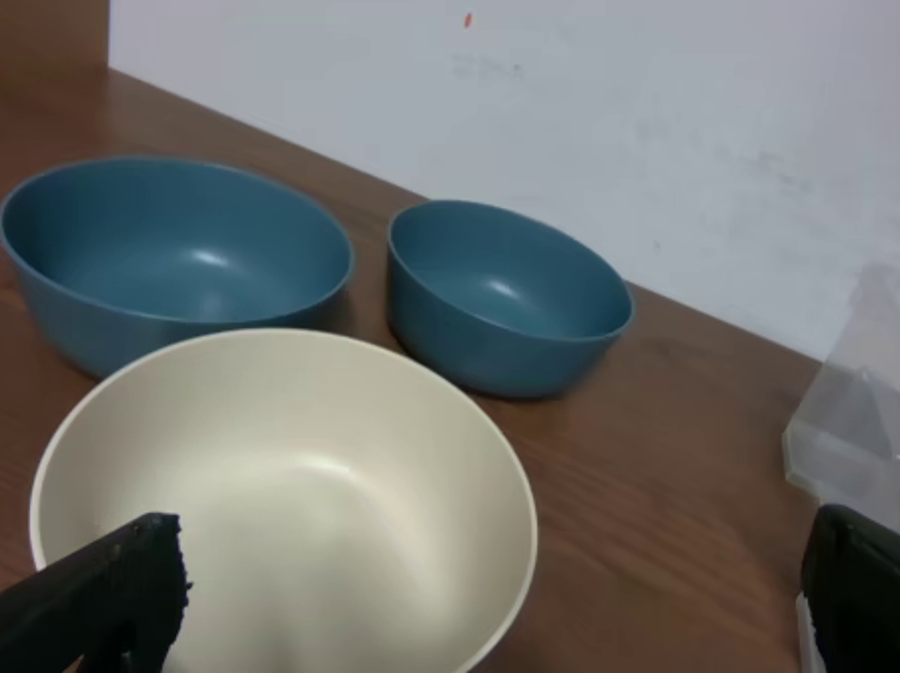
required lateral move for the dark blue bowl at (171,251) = Left.
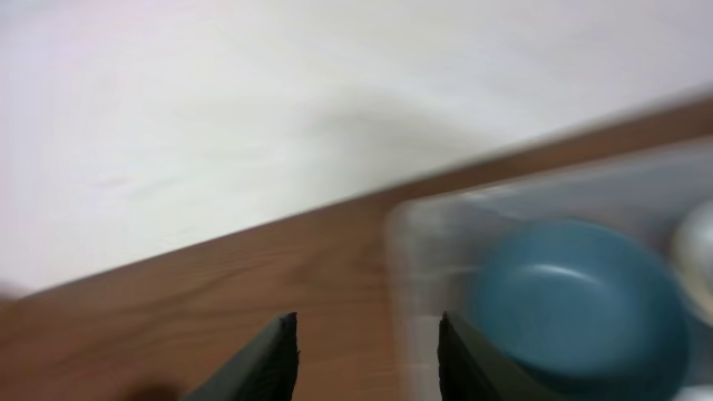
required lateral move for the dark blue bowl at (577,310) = Right.
